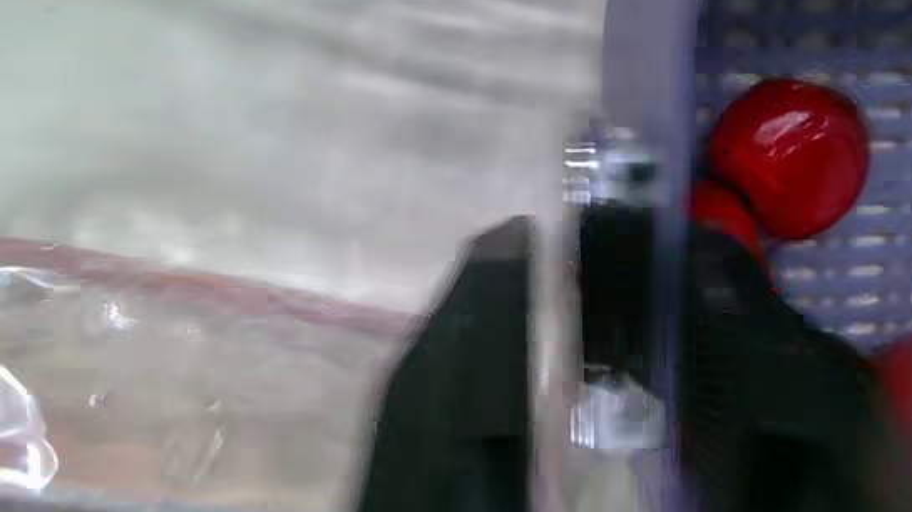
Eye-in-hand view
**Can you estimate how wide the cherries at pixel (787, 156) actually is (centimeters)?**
about 2.6 cm

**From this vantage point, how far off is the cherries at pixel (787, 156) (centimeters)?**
about 11.6 cm

